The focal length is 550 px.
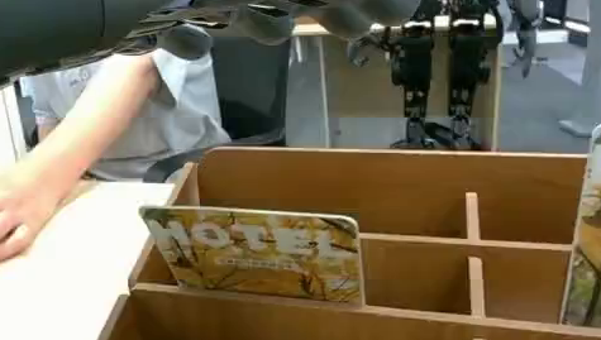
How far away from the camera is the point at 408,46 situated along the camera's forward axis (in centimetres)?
202.2

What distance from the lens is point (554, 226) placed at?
17.0cm

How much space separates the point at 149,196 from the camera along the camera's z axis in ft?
1.80

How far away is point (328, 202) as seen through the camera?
0.19m

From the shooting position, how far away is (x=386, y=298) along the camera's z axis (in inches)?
6.40

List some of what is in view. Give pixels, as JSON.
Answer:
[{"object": "card", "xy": [257, 252]}]
